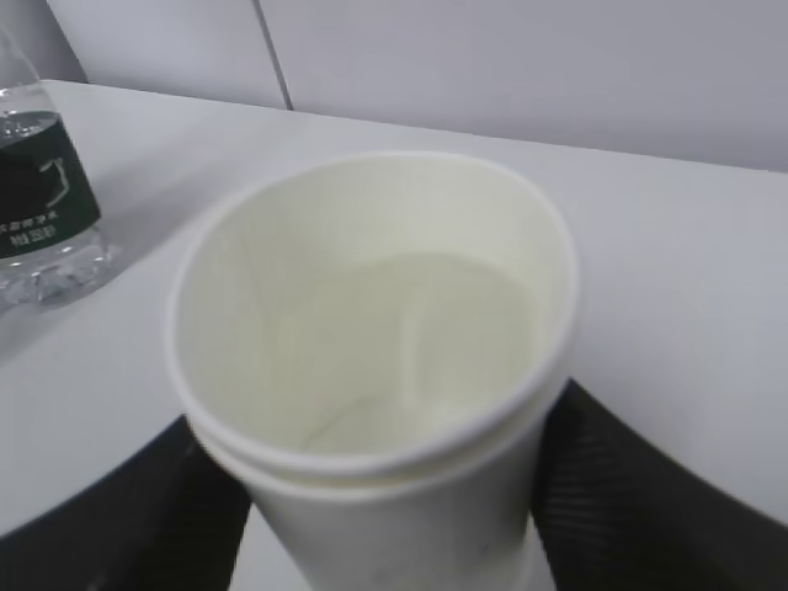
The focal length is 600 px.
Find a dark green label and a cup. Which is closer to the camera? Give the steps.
Dark green label: at (47, 202), depth ≈ 27.8 cm
Cup: at (425, 514), depth ≈ 8.4 cm
Compare the depths: 8.4 < 27.8
Answer: cup
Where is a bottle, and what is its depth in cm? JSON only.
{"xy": [56, 255], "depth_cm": 29.0}
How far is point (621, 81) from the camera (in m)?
0.30
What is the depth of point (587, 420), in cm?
9.3
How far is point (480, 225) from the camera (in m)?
0.12
